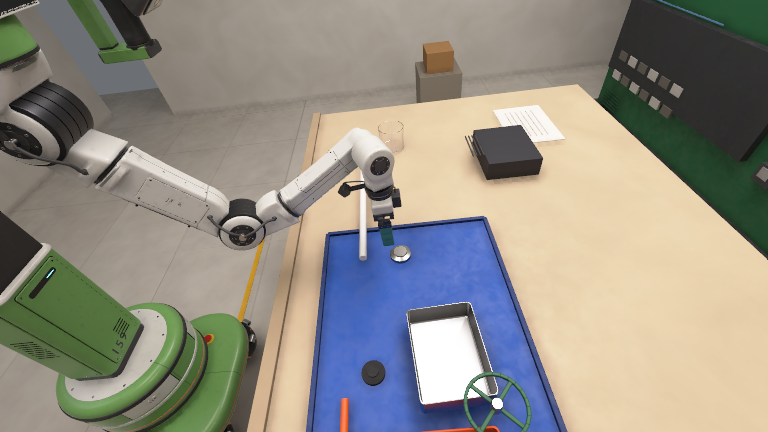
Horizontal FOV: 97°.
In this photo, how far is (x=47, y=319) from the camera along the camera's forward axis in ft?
2.835

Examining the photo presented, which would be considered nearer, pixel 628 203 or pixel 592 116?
pixel 628 203

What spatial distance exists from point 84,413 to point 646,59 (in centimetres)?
321.7

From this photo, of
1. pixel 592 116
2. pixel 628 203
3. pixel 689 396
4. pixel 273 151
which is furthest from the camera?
pixel 273 151

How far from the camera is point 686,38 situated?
6.090 ft

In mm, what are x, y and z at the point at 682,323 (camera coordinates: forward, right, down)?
(763, 672, 242)

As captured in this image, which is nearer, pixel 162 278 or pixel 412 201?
pixel 412 201

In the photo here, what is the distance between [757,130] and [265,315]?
2.497m

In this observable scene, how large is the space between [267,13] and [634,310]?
3.341 m

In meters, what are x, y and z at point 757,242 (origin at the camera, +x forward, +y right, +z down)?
(1.638, 1.805, 0.128)

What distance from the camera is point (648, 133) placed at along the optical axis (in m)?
2.249

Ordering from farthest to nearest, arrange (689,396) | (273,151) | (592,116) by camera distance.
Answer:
(273,151) → (592,116) → (689,396)

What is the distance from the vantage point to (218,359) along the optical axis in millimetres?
1332

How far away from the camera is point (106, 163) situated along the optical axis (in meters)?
0.588

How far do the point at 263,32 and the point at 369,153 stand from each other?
3.006 meters

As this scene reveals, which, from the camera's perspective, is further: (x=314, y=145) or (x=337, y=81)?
(x=337, y=81)

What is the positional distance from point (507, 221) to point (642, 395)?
515mm

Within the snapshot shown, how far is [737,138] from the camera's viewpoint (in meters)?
1.642

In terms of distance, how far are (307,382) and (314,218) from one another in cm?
52.7

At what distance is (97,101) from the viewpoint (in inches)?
139.78

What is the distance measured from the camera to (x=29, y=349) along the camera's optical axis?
89.9 centimetres

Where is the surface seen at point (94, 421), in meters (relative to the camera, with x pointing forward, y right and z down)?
(1.023, -0.874, 0.620)

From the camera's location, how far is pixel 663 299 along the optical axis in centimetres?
80.8
